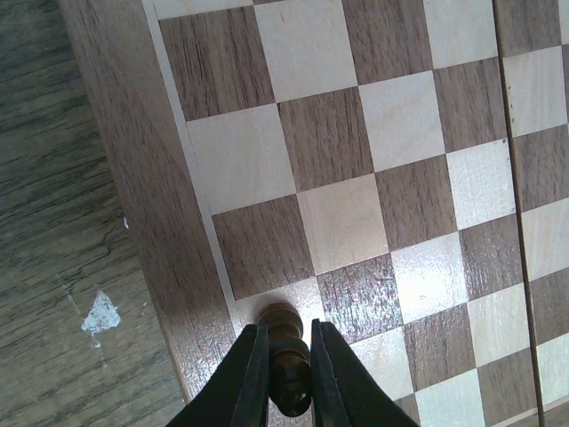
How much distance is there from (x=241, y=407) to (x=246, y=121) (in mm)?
85

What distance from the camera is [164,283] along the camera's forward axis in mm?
115

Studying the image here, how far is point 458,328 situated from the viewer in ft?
0.47

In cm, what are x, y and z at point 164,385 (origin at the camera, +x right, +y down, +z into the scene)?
(-5.1, 7.0, 14.4)

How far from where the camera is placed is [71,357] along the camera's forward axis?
13.4 centimetres

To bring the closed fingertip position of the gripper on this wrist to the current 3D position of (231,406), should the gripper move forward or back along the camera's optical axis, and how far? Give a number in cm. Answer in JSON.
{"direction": "back", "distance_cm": 4.1}

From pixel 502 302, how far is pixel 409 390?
0.177 feet

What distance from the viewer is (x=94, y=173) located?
12.8 centimetres

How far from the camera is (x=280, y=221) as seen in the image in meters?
0.12

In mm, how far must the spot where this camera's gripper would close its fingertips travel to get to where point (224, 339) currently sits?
36

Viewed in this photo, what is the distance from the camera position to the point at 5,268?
0.12 meters

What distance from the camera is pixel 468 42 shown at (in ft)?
0.42

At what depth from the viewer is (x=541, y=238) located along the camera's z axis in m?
0.15

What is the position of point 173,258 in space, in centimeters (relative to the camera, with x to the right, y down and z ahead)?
(-3.7, 1.4, 11.4)

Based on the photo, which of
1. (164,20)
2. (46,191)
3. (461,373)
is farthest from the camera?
(461,373)

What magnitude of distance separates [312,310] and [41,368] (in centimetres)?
10.7

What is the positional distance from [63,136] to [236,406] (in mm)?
117

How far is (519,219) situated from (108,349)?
6.87 inches

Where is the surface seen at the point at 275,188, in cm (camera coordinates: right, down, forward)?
(-0.4, -1.0, 11.9)

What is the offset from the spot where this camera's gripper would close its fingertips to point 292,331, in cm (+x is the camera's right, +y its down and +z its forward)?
(0.1, 0.3, 1.8)

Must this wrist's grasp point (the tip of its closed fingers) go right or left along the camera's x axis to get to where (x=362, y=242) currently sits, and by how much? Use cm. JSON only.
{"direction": "right", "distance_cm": 2.7}

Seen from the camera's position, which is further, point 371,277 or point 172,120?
point 371,277

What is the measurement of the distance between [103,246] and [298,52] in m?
0.10

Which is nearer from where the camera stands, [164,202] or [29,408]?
[164,202]

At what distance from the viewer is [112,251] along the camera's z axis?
133 millimetres

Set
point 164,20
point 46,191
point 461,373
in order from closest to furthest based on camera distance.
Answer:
point 164,20 → point 46,191 → point 461,373

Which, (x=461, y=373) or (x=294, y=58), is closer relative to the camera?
(x=294, y=58)
